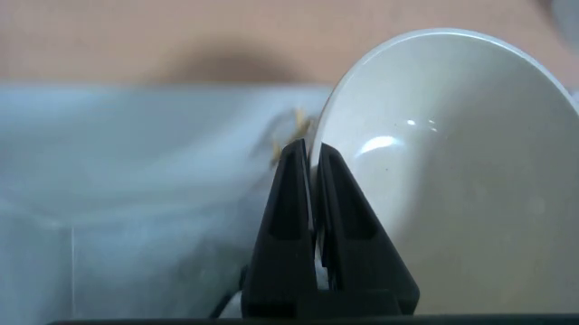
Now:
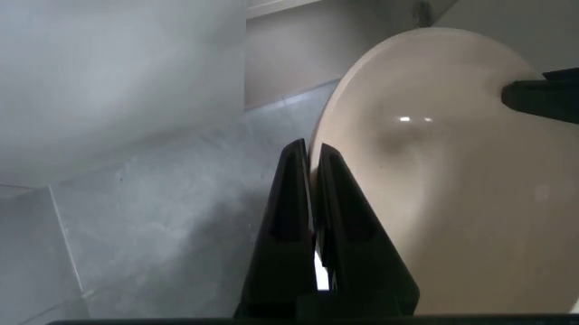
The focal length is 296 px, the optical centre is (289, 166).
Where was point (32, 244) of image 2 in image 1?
[51, 270]
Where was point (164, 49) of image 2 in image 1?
[221, 177]
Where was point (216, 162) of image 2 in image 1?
[204, 229]
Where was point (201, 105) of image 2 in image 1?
[216, 196]
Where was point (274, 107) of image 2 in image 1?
[256, 196]
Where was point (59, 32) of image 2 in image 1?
[185, 173]
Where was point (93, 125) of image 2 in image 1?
[151, 200]
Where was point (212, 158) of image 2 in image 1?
[201, 225]
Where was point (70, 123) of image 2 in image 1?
[142, 199]
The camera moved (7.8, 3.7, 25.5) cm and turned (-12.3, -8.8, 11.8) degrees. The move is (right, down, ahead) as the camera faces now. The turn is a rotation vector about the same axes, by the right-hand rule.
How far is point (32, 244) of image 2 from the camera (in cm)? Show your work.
In image 1: (51, 270)
Lens distortion: small
With the camera's turn undone = (51, 270) rotated by (12.3, 8.8, -11.8) degrees = (145, 231)
Shift in x = 145 − 32 = 113 px
Pixels from centre = 145 − 289 = -144 px
Depth = (focal length × move right − pixels from centre × move ahead) / shift = (296 × 7.8 − (-144) × 25.5) / 113 = (2308.8 − (-3672)) / 113 = 5980.8 / 113 = 52.9 cm
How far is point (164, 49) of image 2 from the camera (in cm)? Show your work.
In image 1: (221, 177)
Lens distortion: small
With the camera's turn undone = (221, 177) rotated by (12.3, 8.8, -11.8) degrees = (264, 123)
Shift in x = 264 − 164 = 100 px
Pixels from centre = 264 − 289 = -25 px
Depth = (focal length × move right − pixels from centre × move ahead) / shift = (296 × 7.8 − (-25) × 25.5) / 100 = (2308.8 − (-637.5)) / 100 = 2946.3 / 100 = 29.5 cm
